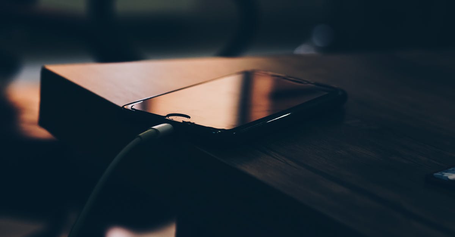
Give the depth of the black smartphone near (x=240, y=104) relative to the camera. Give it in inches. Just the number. 14.2
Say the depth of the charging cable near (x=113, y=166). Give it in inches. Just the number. 12.2
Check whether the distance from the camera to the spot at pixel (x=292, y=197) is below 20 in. Yes
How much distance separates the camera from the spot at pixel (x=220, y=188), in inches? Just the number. 12.1
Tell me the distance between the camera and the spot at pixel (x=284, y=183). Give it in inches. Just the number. 11.4
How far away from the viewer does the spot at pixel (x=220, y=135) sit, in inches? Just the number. 12.3
